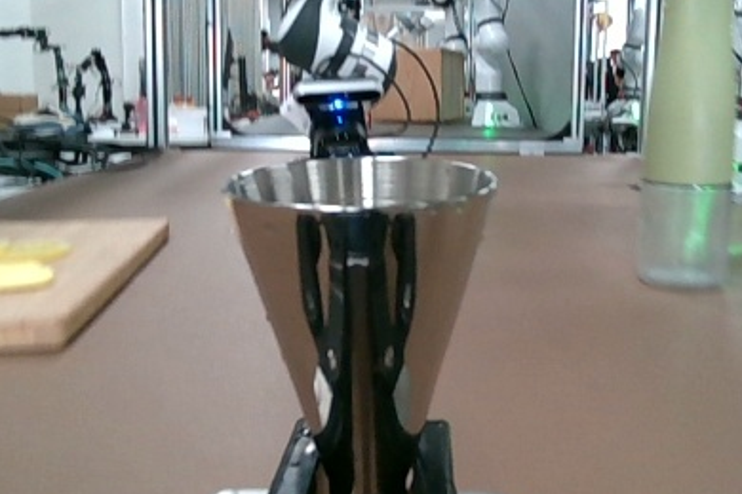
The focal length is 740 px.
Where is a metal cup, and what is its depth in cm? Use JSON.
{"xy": [358, 284], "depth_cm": 10.6}
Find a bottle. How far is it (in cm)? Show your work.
Location: (687, 137)
Edges: (647, 136), (732, 140)
Size in pixels = sqrt((732 - 647)^2 + (140 - 136)^2) = 85 px
True size: about 6.3 cm
Depth = focal length * true size / size in pixels = 740 * 6.3 / 85 = 54.8 cm
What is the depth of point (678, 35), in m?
0.562
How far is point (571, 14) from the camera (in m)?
2.583
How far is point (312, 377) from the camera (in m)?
0.117
